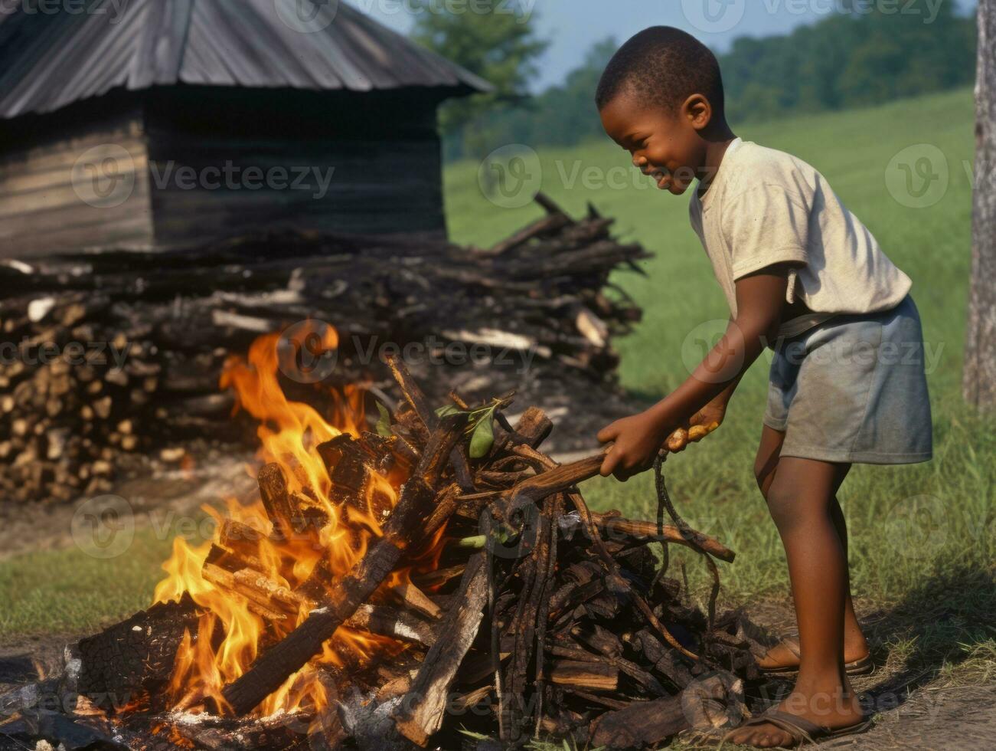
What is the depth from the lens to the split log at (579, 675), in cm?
305.7
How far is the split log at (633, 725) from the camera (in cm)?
294.3
